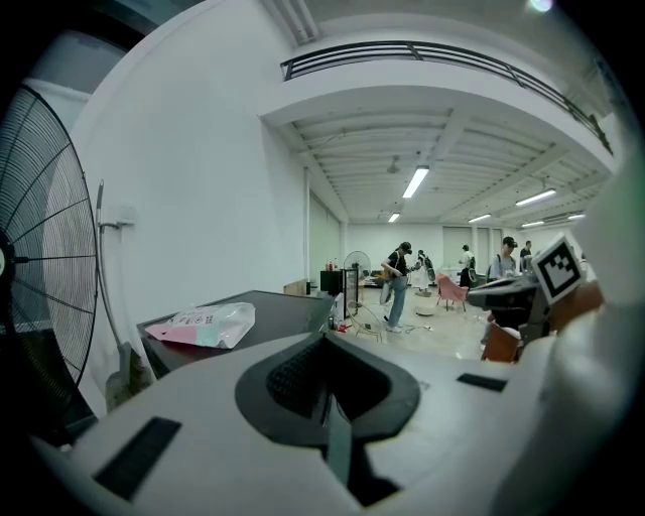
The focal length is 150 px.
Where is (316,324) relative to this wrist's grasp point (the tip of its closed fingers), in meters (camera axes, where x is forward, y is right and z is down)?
(0.334, -0.027, 0.155)

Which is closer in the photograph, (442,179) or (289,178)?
(289,178)

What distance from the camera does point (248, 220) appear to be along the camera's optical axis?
1.150 m

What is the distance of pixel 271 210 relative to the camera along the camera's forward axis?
146.6 centimetres

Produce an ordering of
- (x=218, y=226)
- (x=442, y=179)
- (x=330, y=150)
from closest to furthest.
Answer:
(x=218, y=226) → (x=330, y=150) → (x=442, y=179)

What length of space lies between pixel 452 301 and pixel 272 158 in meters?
5.333

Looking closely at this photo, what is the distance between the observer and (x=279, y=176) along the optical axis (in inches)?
62.02

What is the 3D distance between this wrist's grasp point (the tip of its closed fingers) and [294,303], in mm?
559

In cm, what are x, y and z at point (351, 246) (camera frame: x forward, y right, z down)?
(600.0, 111.8, -39.2)

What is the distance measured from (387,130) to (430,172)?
1549 mm

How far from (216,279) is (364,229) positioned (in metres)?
5.639

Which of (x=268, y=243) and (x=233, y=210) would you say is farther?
(x=268, y=243)

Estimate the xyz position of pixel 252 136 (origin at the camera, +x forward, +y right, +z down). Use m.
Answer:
(1.084, -0.634, -1.076)

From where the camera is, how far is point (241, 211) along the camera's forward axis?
1.072 metres

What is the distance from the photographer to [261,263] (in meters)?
1.318

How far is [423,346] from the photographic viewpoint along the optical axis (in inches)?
72.48

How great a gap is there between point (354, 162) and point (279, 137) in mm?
1430

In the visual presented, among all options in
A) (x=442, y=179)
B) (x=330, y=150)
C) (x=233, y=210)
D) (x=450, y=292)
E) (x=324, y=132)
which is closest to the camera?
(x=233, y=210)

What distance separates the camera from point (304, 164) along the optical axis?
2218 mm

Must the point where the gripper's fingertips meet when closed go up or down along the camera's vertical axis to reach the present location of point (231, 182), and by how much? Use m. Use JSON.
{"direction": "up", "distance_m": 0.590}

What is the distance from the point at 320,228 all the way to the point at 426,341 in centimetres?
309.8

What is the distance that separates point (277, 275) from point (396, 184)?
3.296 meters

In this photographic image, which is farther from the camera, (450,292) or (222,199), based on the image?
(450,292)

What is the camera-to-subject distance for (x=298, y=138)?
1725 millimetres

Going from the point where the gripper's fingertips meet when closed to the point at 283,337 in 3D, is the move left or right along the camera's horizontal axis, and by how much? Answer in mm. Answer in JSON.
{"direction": "left", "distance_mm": 112}

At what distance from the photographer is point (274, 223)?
60.03 inches

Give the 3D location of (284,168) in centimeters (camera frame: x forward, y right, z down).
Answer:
(167.2, -46.7, -106.4)
